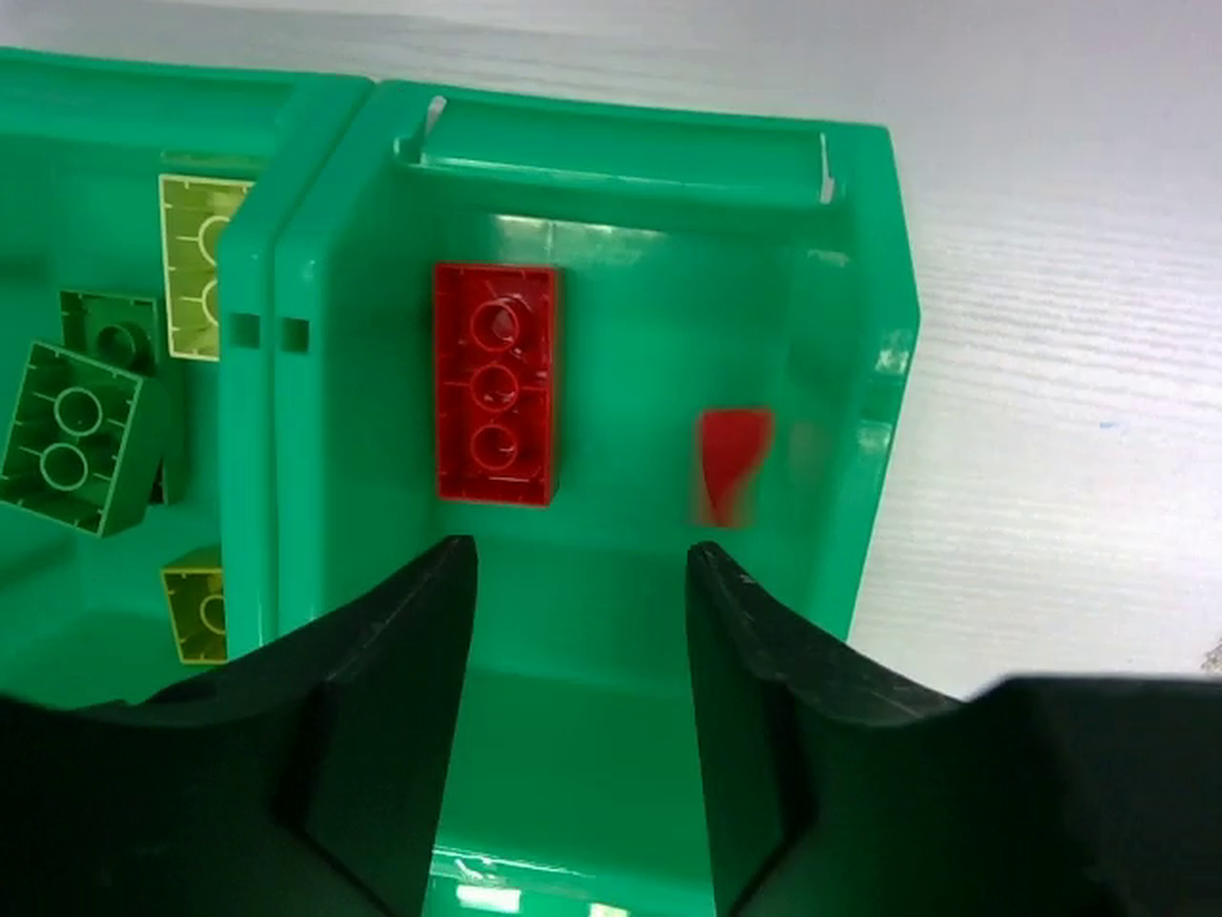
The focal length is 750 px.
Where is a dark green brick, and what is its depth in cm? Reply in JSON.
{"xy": [77, 436], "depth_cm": 20.2}
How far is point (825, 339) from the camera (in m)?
0.162
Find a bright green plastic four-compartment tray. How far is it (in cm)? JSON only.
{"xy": [869, 287], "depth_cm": 13.5}
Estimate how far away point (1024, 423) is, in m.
0.209
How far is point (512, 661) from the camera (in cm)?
24.1
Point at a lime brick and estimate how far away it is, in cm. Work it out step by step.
Position in the image: (191, 268)
Edge pixels: (191, 358), (206, 179)
Apparent size = √((206 - 191)² + (358 - 179)²) = 180 px
True size ≈ 4.7 cm
Depth = focal length × true size / apparent size = 750 × 4.7 / 180 = 19.6 cm
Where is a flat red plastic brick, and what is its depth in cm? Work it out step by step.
Position in the image: (495, 383)
Edge pixels: (496, 266), (496, 503)
Apparent size = 503 - 266 = 237 px
True size ≈ 6.3 cm
Depth = focal length × true size / apparent size = 750 × 6.3 / 237 = 19.9 cm
